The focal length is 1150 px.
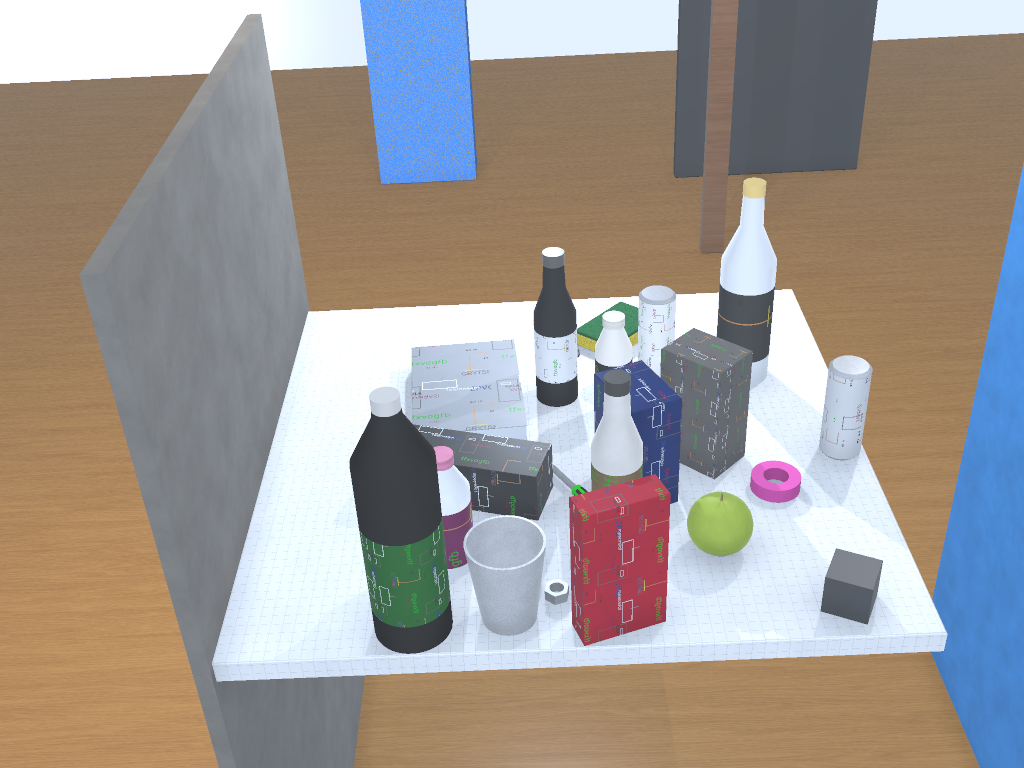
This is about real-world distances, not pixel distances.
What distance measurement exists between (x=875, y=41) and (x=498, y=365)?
4.647 metres

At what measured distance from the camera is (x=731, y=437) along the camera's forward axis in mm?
1480

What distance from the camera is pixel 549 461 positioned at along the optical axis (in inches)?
57.25

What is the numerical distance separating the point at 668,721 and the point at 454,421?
0.957m

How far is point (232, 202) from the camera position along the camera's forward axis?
1442 millimetres

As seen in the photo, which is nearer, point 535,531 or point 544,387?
point 535,531

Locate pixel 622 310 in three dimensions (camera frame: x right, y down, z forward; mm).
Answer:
(174, -116, 1812)

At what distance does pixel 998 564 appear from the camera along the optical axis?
6.445 feet

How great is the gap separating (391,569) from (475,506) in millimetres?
275

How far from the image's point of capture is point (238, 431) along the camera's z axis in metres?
1.420

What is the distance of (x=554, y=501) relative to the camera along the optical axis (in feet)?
4.812

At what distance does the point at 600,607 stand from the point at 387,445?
0.300m

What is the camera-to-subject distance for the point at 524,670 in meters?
2.335

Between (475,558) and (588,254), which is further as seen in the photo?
(588,254)

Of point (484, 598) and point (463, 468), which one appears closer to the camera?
point (484, 598)

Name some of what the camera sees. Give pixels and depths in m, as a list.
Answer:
- bottle (555, 335): 1.580 m
- box (619, 558): 1.204 m

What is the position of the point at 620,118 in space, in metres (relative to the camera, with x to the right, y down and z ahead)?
(0.463, -1.133, 4.916)

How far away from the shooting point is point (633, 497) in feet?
3.865
